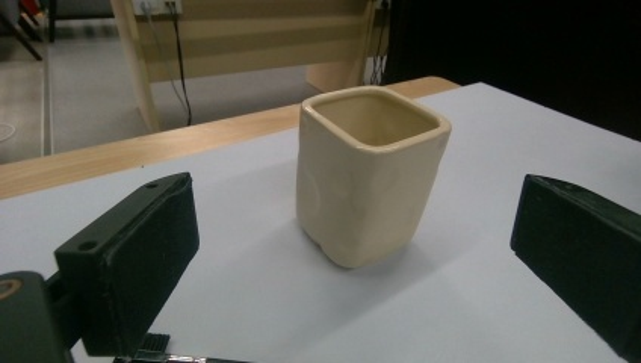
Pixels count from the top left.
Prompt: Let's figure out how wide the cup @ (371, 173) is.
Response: 0.096 m.

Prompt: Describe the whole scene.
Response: A cream, open-topped container with rounded corners sits on a white sheet covering a light wooden table, with a dark gripper jaw on either side. Behind it are a grey floor, another piece of wooden furniture with cables hanging down, and a dark area at the upper right.

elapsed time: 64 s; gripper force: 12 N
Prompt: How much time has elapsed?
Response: 64 s

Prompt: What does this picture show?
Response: A cream-coloured, squarish container stands on a white surface between two black gripper jaws.

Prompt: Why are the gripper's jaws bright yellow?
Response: They aren't yellow; they're black.

